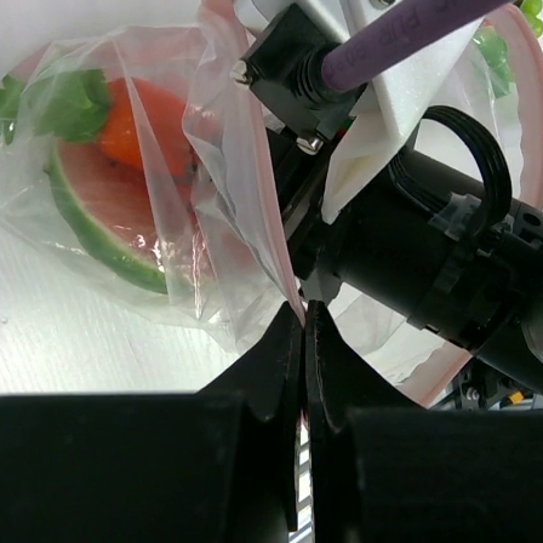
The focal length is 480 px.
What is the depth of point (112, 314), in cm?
27.0
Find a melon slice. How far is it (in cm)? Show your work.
Location: (102, 196)
Endpoints: (70, 227), (151, 208)
Size in the image = sqrt((151 - 70)^2 + (227 - 208)^2) = 83 px
Physical size: about 4.3 cm
Depth = focal length * physical size / size in the image = 480 * 4.3 / 83 = 24.9 cm
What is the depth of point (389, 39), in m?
0.071
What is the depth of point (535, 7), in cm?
40.1
